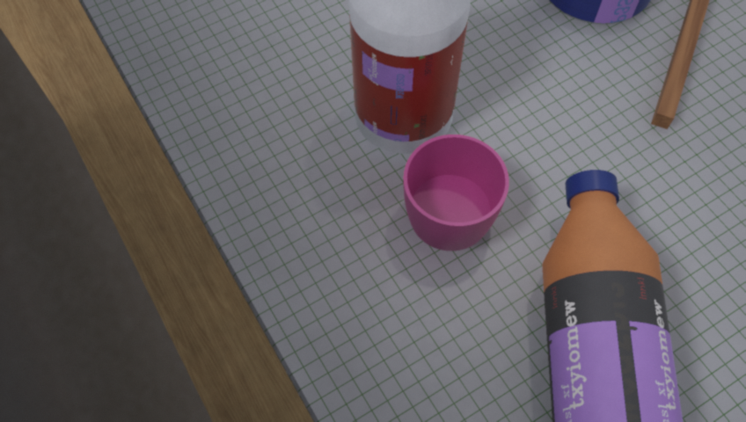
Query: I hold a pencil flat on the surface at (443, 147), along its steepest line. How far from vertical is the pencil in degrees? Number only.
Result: 3
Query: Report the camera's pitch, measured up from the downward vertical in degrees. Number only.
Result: 27
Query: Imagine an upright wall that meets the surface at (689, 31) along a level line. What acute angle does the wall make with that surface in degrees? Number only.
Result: 89
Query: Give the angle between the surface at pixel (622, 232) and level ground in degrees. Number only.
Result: 31
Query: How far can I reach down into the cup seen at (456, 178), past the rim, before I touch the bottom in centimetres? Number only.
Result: 4
